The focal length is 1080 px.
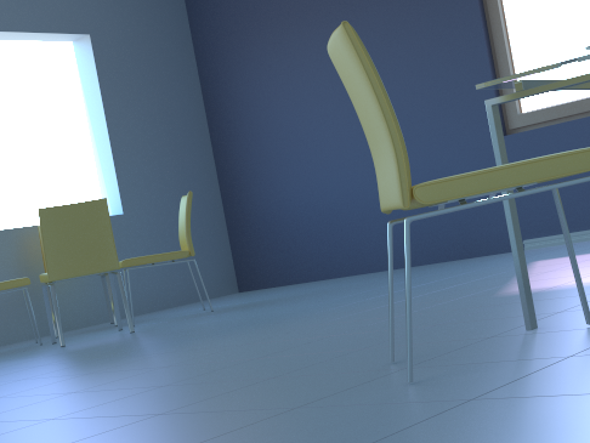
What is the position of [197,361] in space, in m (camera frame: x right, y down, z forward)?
(-0.30, 0.43, 3.30)

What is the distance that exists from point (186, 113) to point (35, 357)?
351cm

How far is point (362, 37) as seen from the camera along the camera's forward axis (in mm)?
7226

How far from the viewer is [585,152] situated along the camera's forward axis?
6.65 feet

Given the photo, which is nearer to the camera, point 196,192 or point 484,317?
point 484,317

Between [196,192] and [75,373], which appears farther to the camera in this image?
[196,192]

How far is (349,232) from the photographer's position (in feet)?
24.5

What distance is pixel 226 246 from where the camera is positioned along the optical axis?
8215mm

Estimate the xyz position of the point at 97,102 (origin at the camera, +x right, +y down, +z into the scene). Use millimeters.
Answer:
(-1374, -827, 7566)

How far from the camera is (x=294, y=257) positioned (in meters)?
7.83

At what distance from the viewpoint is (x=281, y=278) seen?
794 centimetres

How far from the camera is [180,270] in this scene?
7831mm

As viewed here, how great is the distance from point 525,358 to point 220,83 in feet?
20.5

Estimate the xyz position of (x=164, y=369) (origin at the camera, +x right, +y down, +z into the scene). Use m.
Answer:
(-0.39, 0.44, 3.22)

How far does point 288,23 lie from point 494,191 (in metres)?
5.74

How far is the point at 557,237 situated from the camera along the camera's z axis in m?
6.42

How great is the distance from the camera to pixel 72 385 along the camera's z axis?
3.26 meters

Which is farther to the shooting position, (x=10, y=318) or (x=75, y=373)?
(x=10, y=318)

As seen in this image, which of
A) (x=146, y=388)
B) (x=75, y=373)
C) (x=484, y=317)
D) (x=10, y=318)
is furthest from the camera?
(x=10, y=318)

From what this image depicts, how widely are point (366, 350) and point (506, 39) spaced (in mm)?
4251

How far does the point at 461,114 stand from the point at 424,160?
411 mm

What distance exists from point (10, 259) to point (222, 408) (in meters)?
4.90

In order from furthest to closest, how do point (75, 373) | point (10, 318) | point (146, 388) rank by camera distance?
point (10, 318)
point (75, 373)
point (146, 388)
